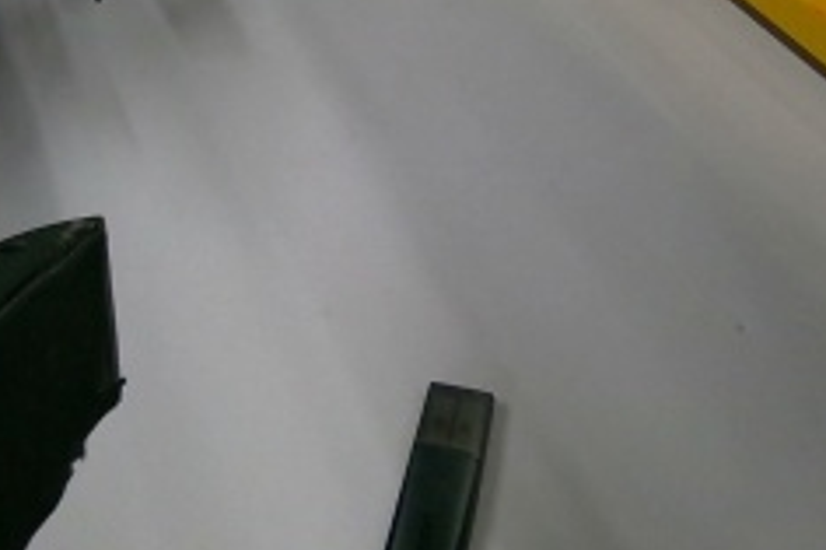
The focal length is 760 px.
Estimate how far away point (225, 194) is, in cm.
23.6
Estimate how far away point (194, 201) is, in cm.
23.6
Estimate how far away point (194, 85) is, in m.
0.265
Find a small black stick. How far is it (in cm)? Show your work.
Pixel: (435, 492)
Edges: (401, 491), (473, 509)
Span in the image = √((473 - 401)² + (509 - 491)²) = 74 px
True span ≈ 1.6 cm
Distance = focal length × true span / span in the image = 760 × 1.6 / 74 = 16.4 cm
